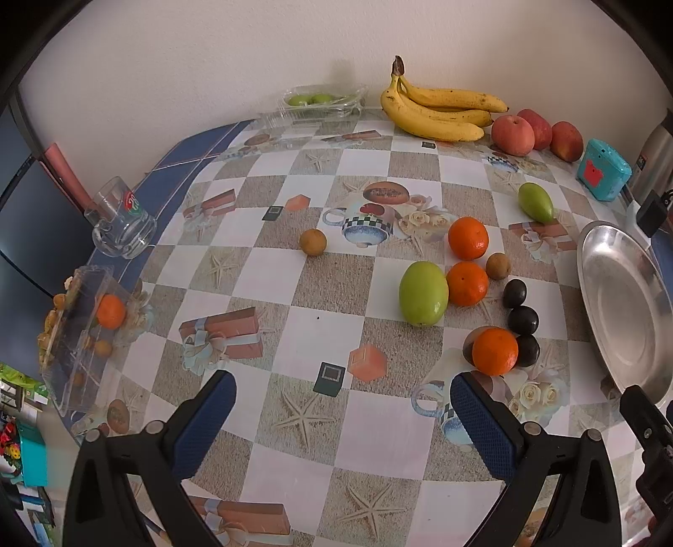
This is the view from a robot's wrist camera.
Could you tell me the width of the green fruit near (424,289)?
3.8 centimeters
